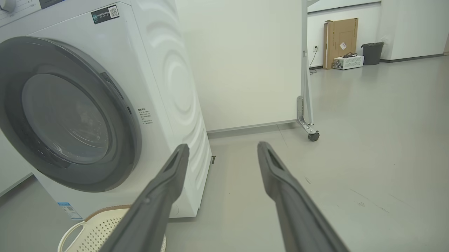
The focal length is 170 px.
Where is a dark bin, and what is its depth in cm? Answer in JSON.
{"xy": [372, 52], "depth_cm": 242.5}
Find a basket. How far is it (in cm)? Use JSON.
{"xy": [101, 227], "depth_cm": 57.9}
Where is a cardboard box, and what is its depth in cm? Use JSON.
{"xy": [342, 42], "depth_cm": 232.0}
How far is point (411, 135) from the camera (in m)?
0.830
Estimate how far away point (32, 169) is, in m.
0.585
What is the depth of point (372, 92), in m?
1.442
